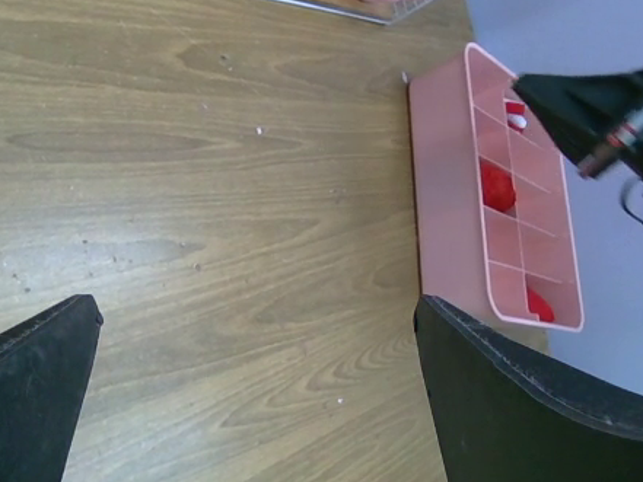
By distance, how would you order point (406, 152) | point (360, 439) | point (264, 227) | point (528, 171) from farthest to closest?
1. point (528, 171)
2. point (406, 152)
3. point (360, 439)
4. point (264, 227)

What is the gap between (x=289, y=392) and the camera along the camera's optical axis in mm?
459

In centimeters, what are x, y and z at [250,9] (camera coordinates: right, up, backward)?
(-6.5, 20.9, -50.9)

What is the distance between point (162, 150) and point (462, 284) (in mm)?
325

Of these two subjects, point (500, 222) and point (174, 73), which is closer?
point (174, 73)

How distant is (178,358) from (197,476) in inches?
3.18

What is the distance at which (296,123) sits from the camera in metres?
0.53

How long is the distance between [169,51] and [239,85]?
0.228 ft

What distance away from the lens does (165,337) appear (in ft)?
1.26

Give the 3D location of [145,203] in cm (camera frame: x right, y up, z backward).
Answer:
(-12.4, 2.7, -39.2)

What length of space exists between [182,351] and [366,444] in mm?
212

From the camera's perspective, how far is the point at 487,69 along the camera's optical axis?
0.68 meters

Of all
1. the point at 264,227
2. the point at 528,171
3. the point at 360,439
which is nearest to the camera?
the point at 264,227

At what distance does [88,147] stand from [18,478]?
0.30m

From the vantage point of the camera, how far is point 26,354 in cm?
10.5

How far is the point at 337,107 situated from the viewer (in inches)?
22.75

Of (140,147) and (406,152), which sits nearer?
(140,147)

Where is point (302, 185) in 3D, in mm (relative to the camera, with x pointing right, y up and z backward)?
(-18, 50, -517)

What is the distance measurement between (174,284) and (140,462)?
0.12 m

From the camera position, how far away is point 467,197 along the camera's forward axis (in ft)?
1.94

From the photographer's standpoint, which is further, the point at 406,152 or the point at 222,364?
the point at 406,152

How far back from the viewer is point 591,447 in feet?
0.23

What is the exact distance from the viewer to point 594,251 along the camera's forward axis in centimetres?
83.0
